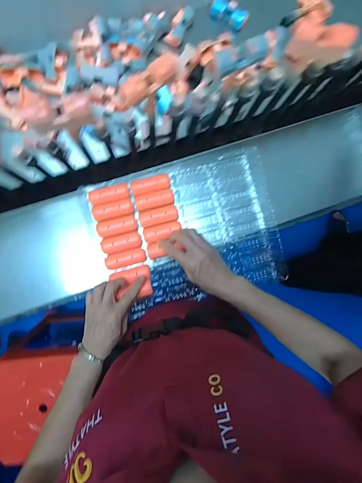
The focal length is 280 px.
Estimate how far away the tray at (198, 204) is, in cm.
55.8
